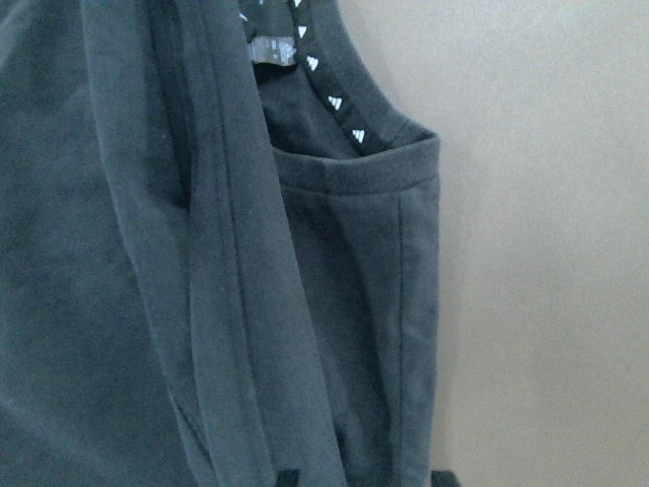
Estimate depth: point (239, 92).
Its depth is about 187 mm.
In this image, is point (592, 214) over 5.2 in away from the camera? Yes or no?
yes
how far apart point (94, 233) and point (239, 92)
Roughly 99 mm.
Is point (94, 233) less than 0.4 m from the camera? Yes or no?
yes
